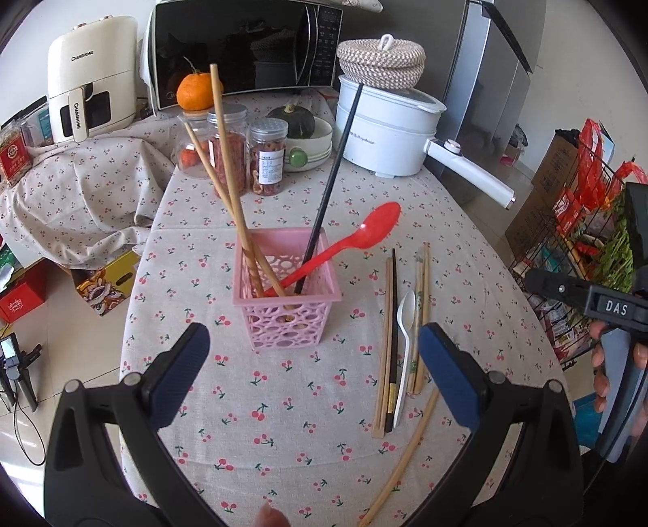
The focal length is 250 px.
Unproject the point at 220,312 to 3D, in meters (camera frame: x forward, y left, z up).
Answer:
(0.259, 0.103, -0.064)

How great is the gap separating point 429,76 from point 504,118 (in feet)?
1.656

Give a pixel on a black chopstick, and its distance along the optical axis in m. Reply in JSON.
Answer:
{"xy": [332, 174], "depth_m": 0.197}

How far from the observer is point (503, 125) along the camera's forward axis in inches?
27.43

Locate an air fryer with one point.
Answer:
(89, 77)

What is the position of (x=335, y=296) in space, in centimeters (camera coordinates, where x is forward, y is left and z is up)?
(17.3, -1.6, -2.9)

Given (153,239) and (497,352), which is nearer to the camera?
(497,352)

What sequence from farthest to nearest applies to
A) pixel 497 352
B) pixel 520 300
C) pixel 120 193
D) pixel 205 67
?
pixel 120 193
pixel 205 67
pixel 520 300
pixel 497 352

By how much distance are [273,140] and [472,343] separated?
390mm

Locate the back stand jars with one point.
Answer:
(237, 157)

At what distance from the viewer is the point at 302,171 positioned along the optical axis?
464 mm

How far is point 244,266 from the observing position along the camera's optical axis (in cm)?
19.6

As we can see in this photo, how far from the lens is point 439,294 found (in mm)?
308

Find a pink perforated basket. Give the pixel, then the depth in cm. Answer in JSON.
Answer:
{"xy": [285, 300], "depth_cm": 16.6}

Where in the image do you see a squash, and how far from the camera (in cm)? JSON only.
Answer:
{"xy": [299, 133], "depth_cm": 41.5}

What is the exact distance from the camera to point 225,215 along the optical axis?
1.181 ft

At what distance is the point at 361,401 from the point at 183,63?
0.612 metres

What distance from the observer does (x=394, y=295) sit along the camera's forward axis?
0.297 metres

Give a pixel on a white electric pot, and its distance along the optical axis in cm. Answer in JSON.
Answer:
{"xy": [384, 130], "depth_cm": 40.5}

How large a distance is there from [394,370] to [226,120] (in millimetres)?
365

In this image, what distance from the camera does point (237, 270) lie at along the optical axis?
179 mm

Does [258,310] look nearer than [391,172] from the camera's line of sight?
Yes

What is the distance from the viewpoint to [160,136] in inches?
17.03
